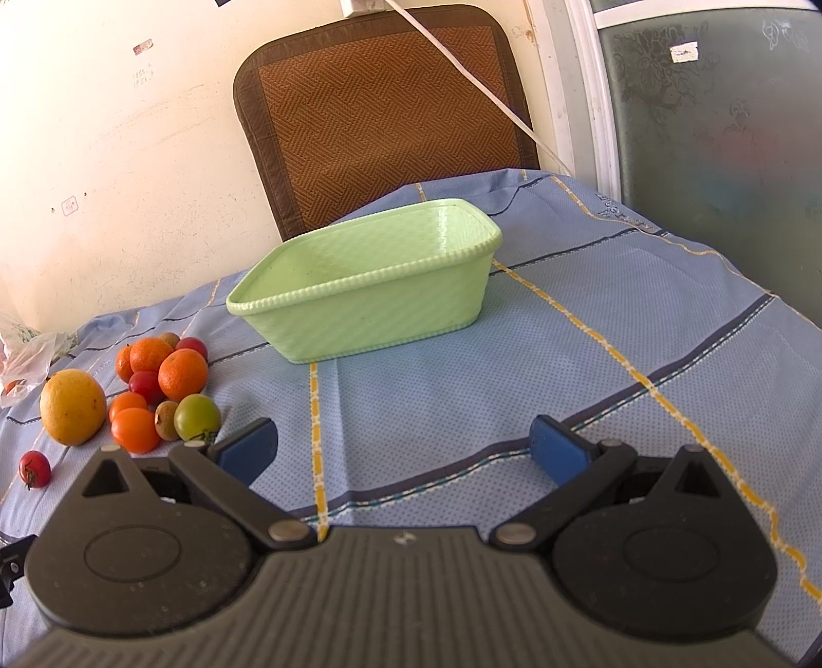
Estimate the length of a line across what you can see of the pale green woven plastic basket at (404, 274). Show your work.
Physical size ≈ 14.9 cm
Opposite edges: (237, 315), (492, 253)
Apparent size = √((492 − 237)² + (315 − 253)²) = 262 px
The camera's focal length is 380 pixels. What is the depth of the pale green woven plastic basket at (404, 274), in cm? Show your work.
Depth = focal length × physical size ÷ apparent size = 380 × 14.9 ÷ 262 = 21.6 cm
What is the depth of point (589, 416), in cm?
14.9
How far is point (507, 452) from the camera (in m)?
0.145
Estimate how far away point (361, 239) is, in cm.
35.0
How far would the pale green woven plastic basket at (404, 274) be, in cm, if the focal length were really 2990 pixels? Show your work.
Depth = focal length × physical size ÷ apparent size = 2990 × 14.9 ÷ 262 = 170.0 cm
